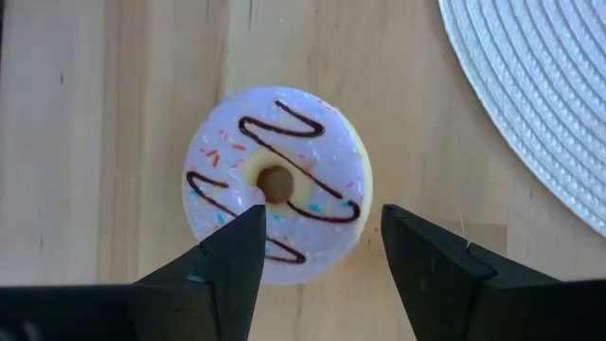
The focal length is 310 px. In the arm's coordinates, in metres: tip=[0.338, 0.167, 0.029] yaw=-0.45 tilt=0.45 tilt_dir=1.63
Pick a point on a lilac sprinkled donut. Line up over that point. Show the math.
Lilac sprinkled donut: at (274, 185)
Where the gripper would land: (333, 220)
Offset right in the picture: about -0.025 m
Offset up in the picture: about 0.013 m
Picture right, in the arm's axes = (cos(yaw), sin(yaw)) = (cos(-0.45), sin(-0.45)) = (0.900, -0.435)
Picture up, in the arm's axes = (-sin(yaw), cos(yaw)) = (0.435, 0.900)
Move = offset right * picture right + offset up * picture up = -0.025 * (0.900, -0.435) + 0.013 * (0.435, 0.900) = (-0.017, 0.023) m
Goal = tip + move = (0.338, 0.167) + (-0.017, 0.023) = (0.321, 0.190) m
Length of the move = sqrt((-0.017)^2 + 0.023^2) = 0.029 m
Lined up to begin with (within 0.02 m)? 0.029 >= 0.02, so no
